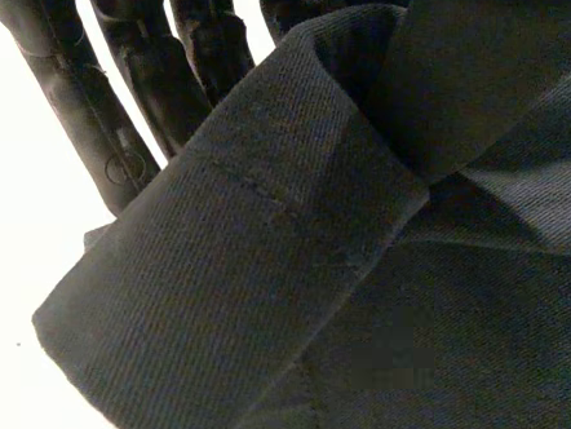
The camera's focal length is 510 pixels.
Using depth, how far is point column 60, row 184 from point column 41, row 403? Report lengths in cm.
=> Looks like 32.2 centimetres.
Need depth of point column 45, row 125 from the camera. Report lengths in cm.
=> Approximately 81.5 centimetres.
the depth at point column 60, row 184? Report lengths in cm.
=> 77.5 centimetres.
camera distance: point column 27, row 225 less than point column 41, row 403? Answer yes or no.
=> no
Estimate depth: point column 52, row 211. Report lengths in cm.
=> The camera is 75.4 centimetres from point column 52, row 211.
